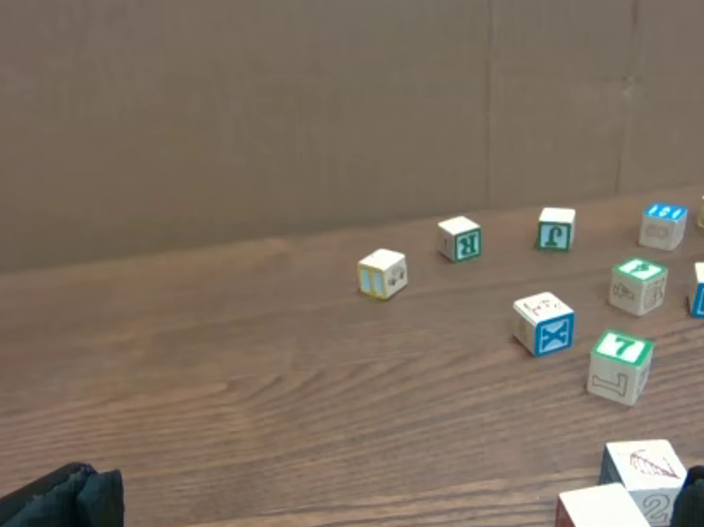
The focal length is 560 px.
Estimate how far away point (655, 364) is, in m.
0.37
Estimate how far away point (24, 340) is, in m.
0.48
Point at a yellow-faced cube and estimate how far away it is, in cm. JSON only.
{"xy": [383, 272], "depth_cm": 46.2}
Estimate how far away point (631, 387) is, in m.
0.33
